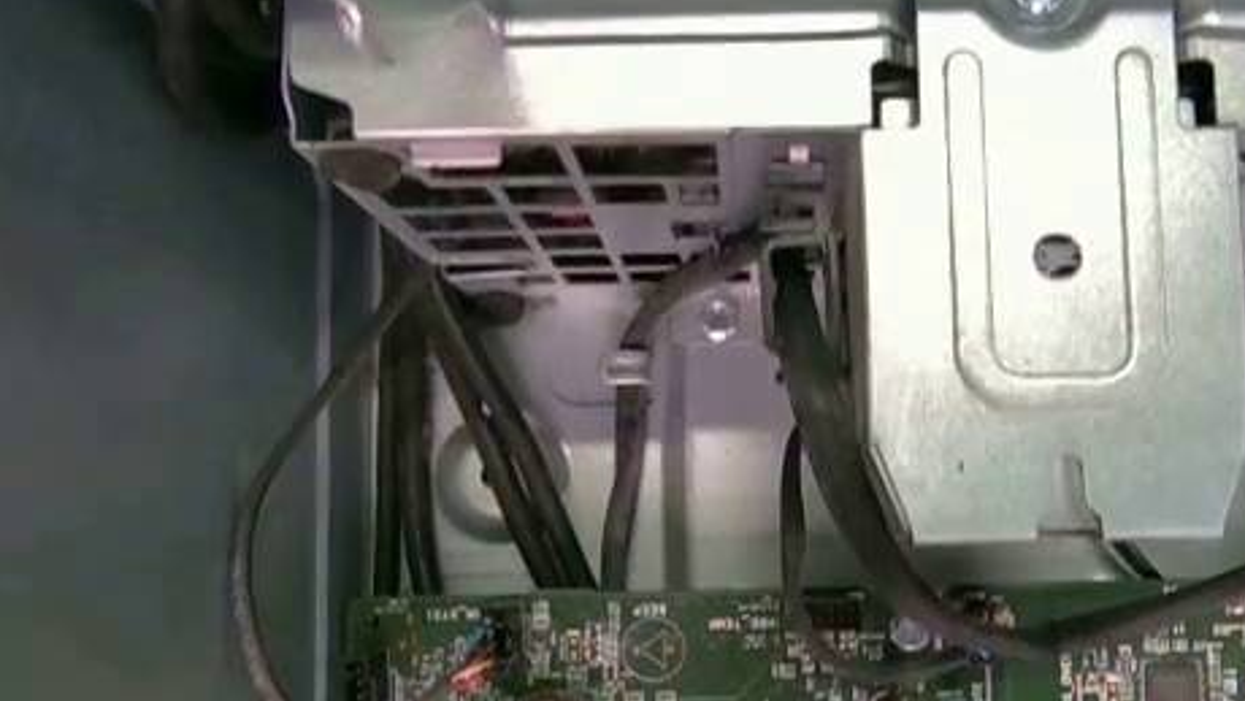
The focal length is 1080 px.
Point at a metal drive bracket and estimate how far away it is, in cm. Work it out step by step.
Pixel: (1048, 253)
Opposite edges: (859, 208), (1235, 195)
Size in the image = √((1235 - 859)² + (208 - 195)²) = 376 px
Real size ≈ 4.8 cm
Depth = focal length · real size / size in the image = 1080 · 4.8 / 376 = 13.8 cm
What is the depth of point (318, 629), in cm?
20.2
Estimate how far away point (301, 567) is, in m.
0.195
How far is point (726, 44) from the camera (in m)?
0.138
